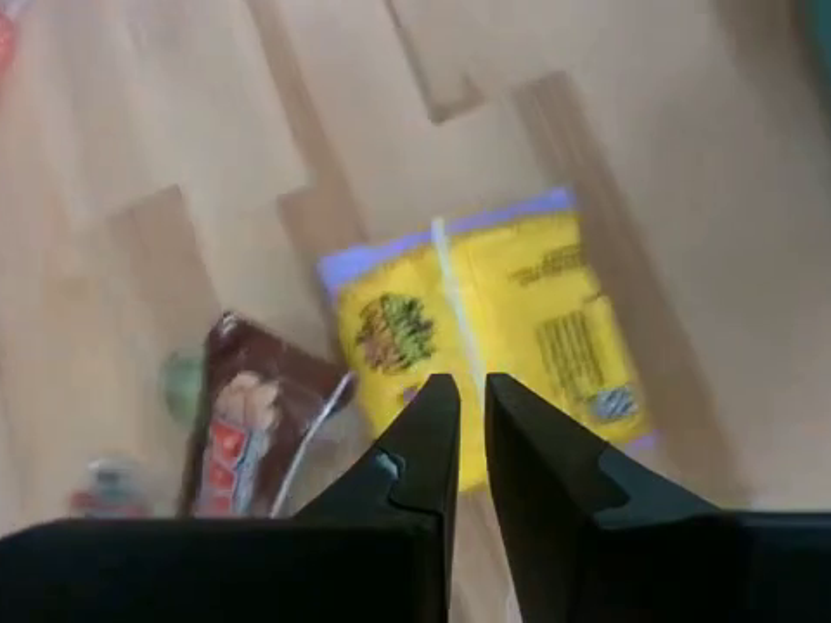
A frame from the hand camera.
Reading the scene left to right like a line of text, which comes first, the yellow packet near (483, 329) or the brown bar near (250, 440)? the brown bar
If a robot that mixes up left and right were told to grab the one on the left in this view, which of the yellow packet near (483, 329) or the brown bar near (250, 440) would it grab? the yellow packet
